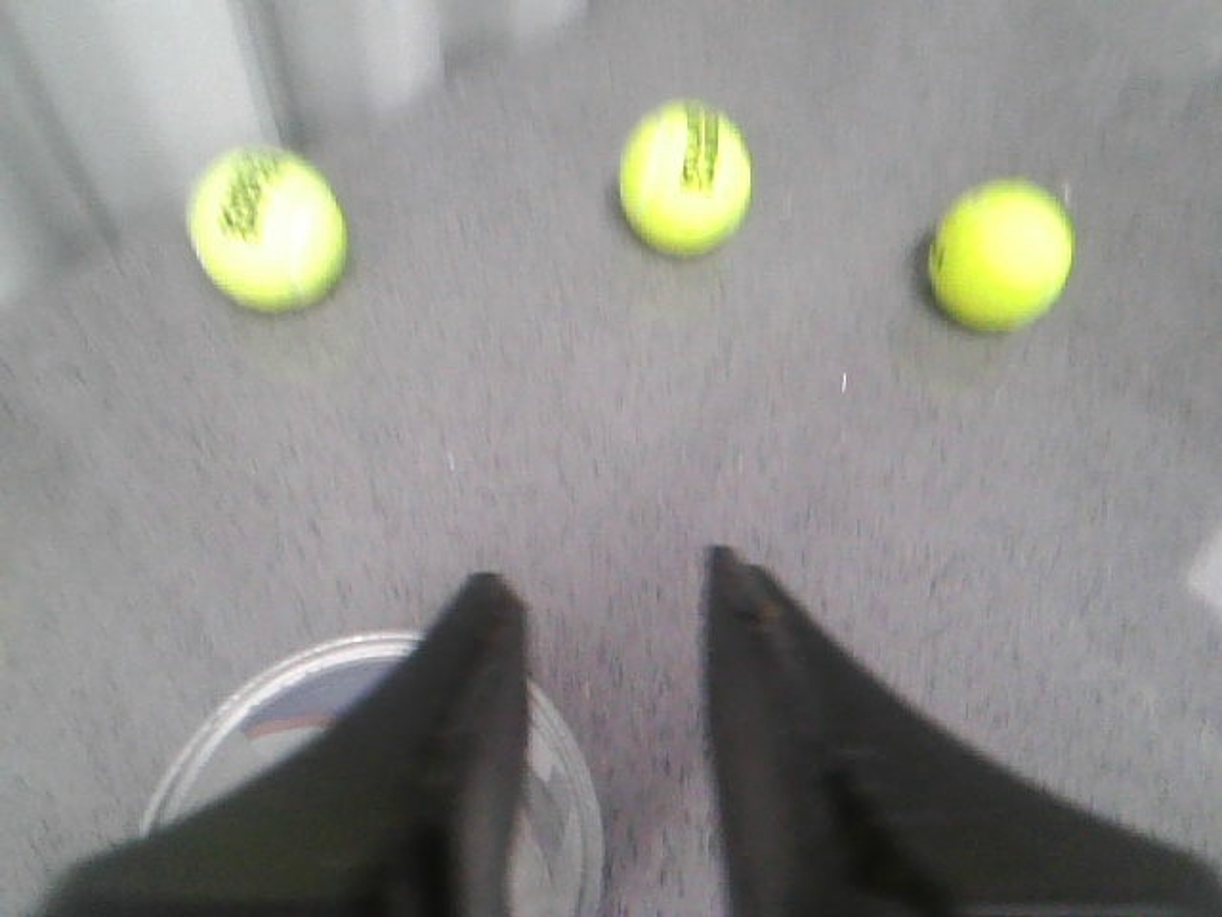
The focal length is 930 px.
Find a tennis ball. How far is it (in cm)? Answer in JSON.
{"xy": [684, 167], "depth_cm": 45.8}
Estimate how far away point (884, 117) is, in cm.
58.4
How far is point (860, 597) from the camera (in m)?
0.408
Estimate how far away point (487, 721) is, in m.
0.094
